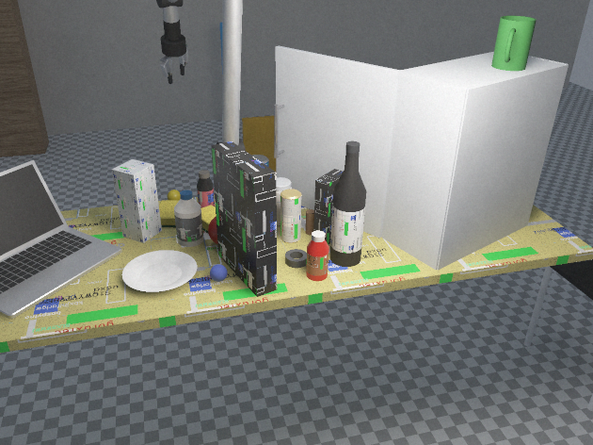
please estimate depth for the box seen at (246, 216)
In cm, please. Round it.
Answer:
114
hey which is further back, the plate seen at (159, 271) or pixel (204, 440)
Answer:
pixel (204, 440)
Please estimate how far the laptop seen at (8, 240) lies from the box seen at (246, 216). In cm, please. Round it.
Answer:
62
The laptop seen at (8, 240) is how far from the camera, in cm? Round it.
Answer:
132
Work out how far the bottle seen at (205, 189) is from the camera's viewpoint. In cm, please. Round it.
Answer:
149
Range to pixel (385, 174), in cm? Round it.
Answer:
134
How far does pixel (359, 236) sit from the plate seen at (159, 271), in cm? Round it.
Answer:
48
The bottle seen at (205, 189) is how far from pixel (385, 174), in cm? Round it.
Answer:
49
